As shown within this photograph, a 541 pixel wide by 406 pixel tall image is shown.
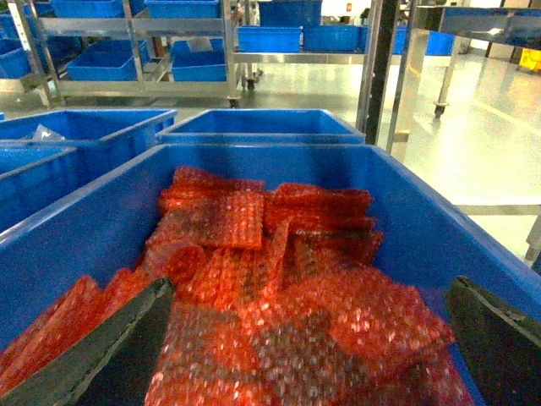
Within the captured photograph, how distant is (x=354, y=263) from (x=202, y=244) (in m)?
0.190

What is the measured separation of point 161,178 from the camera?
50.0 centimetres

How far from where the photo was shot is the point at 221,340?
251 mm

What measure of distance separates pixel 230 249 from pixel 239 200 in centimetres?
9.6

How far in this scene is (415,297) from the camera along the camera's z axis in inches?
11.22

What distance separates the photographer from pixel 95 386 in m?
0.064

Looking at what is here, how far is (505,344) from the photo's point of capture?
0.078 m

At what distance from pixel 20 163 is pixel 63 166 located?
110 millimetres

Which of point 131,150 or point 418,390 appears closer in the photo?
point 418,390

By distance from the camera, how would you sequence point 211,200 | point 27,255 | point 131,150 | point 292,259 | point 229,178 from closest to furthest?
point 27,255 < point 292,259 < point 211,200 < point 229,178 < point 131,150

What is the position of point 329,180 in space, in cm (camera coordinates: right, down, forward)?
(8.6, -4.7, 55.3)

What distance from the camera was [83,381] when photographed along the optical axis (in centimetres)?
6.2

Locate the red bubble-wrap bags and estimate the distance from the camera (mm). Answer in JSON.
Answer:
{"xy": [279, 271], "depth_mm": 328}

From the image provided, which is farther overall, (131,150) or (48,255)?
(131,150)

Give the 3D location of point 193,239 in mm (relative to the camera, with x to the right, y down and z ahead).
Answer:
(-94, 35, 389)

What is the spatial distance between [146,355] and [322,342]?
0.604 feet

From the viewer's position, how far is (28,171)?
0.427 meters

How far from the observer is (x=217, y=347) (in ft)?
0.800
